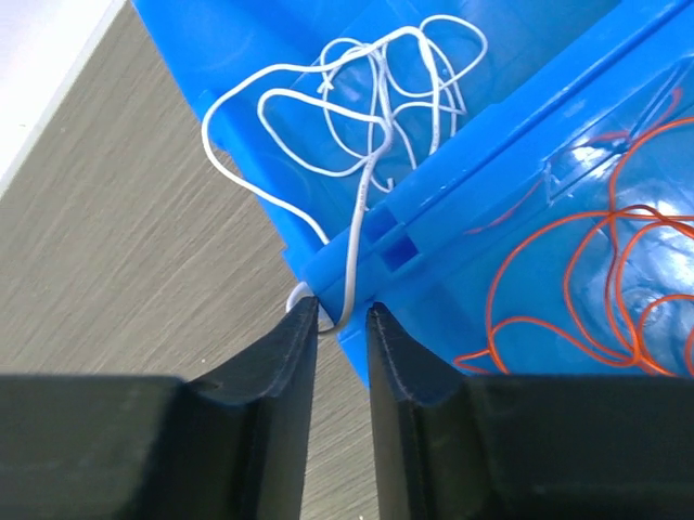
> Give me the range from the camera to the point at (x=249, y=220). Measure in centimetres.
Approx. 28.8 centimetres.
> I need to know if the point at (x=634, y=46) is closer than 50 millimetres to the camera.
Nope.
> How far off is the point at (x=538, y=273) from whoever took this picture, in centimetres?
Approx. 21.0 centimetres.
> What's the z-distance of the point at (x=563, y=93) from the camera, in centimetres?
Approx. 10.6 centimetres.
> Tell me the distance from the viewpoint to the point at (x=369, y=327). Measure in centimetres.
Approx. 11.4 centimetres.
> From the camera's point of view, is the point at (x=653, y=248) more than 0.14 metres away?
Yep.
